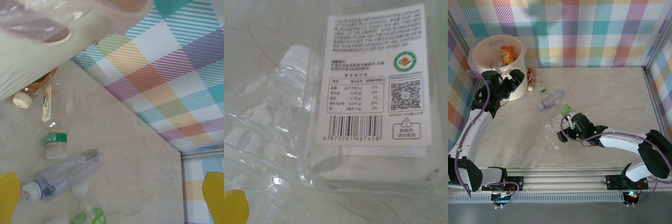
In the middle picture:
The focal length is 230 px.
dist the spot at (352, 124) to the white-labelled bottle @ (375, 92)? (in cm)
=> 2.2 cm
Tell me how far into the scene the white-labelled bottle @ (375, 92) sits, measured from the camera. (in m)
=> 0.123 m
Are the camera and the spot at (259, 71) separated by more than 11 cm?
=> Yes
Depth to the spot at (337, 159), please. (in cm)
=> 11.7 cm
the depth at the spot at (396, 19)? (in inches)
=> 5.2 in
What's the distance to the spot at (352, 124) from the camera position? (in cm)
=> 12.1 cm
